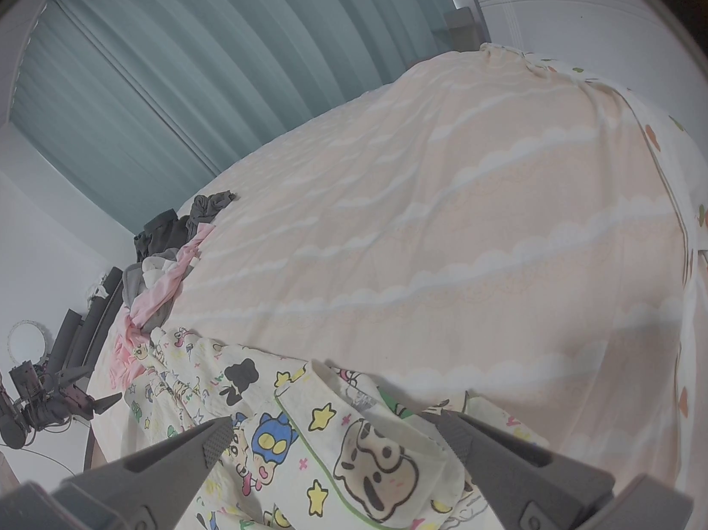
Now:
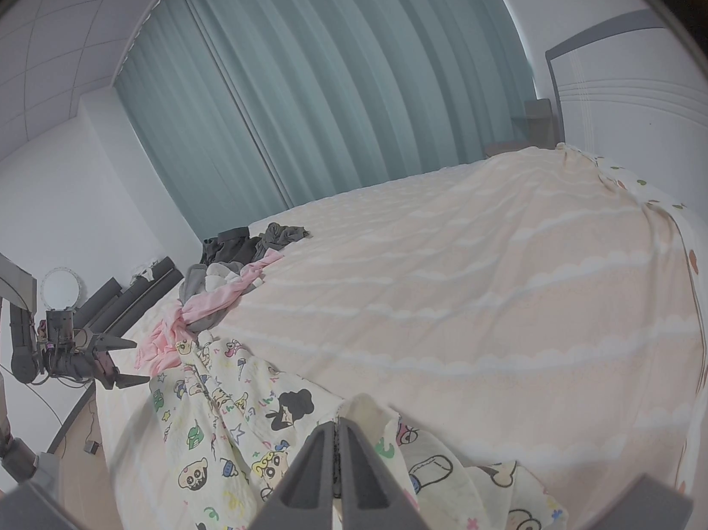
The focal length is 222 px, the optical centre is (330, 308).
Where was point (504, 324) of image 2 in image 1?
[434, 233]
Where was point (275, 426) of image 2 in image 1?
[230, 401]
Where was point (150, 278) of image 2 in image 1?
[104, 294]
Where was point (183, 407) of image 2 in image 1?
[156, 410]
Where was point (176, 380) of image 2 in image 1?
[144, 386]
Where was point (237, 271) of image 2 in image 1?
[173, 257]
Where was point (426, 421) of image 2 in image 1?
[367, 360]
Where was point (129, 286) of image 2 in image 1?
[88, 311]
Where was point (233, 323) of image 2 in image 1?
[180, 311]
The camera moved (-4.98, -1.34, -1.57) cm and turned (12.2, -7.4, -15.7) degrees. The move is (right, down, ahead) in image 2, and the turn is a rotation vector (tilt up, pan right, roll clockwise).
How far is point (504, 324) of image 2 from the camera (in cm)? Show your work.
Same point in image 1: (434, 233)
Lens distortion: too large to triangulate
Depth by eye: about 17.7 cm
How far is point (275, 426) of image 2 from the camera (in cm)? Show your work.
Same point in image 1: (230, 401)
Lens distortion: too large to triangulate
Depth by eye: about 22.2 cm
